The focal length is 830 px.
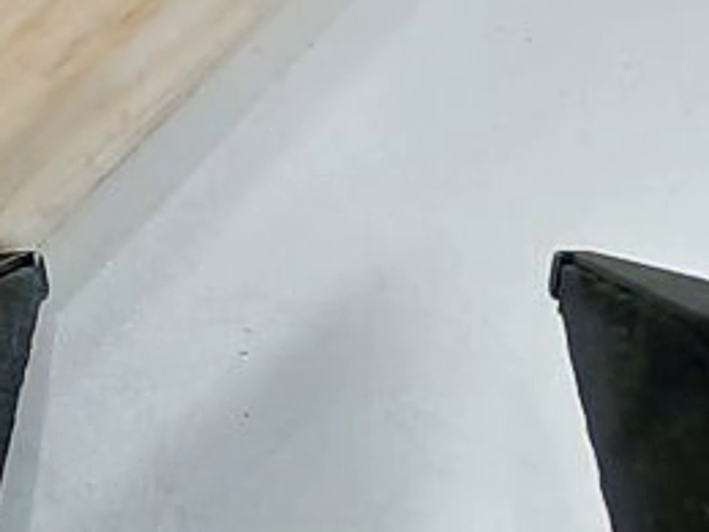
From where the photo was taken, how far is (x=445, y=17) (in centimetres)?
14.5

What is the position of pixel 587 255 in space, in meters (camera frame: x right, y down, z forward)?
(0.027, -0.001, 0.097)

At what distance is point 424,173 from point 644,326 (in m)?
0.059

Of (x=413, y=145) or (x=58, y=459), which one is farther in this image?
(x=413, y=145)

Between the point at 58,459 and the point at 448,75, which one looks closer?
the point at 58,459

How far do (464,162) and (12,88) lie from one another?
0.075 metres

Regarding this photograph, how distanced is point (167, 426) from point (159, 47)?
50 millimetres

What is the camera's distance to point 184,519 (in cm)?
10.8

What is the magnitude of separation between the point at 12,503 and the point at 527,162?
94mm

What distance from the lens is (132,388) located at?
0.111 metres

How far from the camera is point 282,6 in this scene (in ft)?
0.442

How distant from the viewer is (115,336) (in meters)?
0.112

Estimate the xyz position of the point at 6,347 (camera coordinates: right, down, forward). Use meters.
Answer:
(-0.037, 0.009, 0.086)

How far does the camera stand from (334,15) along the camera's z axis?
0.452ft

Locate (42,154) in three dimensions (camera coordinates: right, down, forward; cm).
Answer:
(-3.6, -1.3, 9.3)

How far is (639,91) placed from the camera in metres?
0.152

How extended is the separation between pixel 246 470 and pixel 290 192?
41 mm

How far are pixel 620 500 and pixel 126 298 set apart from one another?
0.220 feet

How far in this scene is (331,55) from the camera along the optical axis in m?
0.135

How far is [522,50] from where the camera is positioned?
0.483 ft
